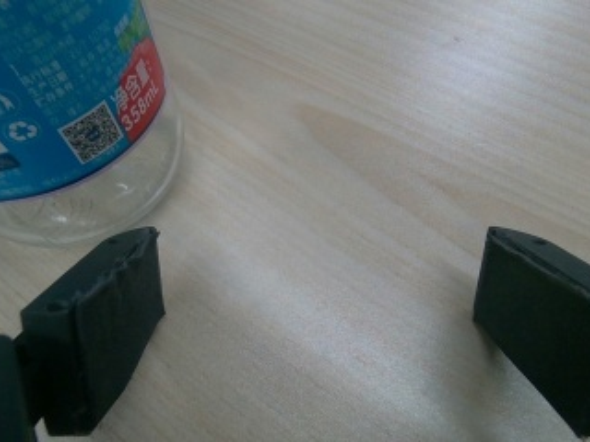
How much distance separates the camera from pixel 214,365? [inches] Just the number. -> 3.8
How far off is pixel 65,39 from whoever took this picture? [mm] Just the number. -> 63
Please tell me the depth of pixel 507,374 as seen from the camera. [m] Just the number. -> 0.097
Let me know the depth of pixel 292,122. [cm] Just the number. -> 13.4
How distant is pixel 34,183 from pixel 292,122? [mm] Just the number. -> 80
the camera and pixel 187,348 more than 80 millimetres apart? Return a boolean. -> True
